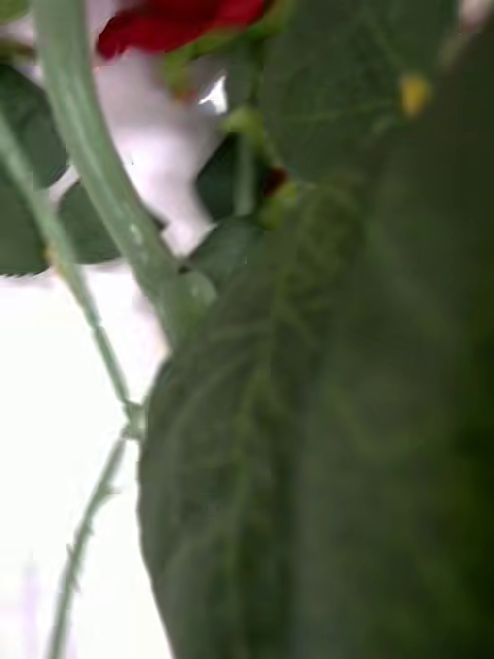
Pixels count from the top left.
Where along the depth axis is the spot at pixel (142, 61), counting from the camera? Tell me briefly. In camera coordinates, the spot at pixel (142, 61) has a depth of 15.9 cm.
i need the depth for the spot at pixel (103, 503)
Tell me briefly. From where the picture was taken, the spot at pixel (103, 503) is about 18.1 cm away.
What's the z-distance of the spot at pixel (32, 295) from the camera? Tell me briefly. Seen from the camera, the spot at pixel (32, 295) lies at a depth of 15.6 cm.
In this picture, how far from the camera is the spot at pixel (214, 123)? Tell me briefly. The spot at pixel (214, 123) appears at a camera distance of 17.6 cm.
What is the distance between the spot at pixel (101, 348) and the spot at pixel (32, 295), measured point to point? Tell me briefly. From the spot at pixel (101, 348) to the spot at pixel (32, 295) it is 3.4 cm.
